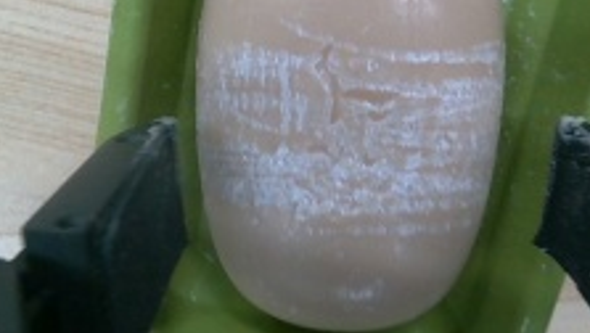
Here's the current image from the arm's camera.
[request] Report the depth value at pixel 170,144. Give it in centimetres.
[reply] 8.9 centimetres
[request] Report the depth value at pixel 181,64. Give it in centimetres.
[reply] 11.8 centimetres
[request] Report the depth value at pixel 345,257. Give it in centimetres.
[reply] 7.8 centimetres
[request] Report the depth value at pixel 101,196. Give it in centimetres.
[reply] 7.0 centimetres
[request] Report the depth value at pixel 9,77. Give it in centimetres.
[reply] 13.6 centimetres
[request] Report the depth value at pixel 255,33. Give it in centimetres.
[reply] 7.3 centimetres
